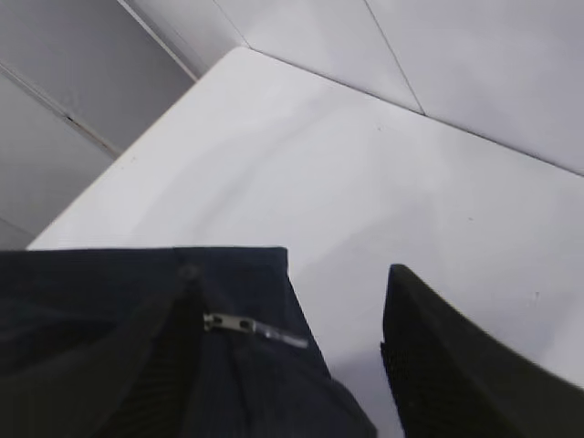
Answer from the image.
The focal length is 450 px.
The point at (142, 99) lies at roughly 133.7 centimetres from the camera.
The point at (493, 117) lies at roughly 34.0 centimetres from the camera.
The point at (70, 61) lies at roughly 119.8 centimetres from the camera.
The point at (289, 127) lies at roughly 54.8 centimetres from the camera.
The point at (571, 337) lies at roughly 26.5 centimetres from the camera.
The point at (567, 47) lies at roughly 23.2 centimetres from the camera.
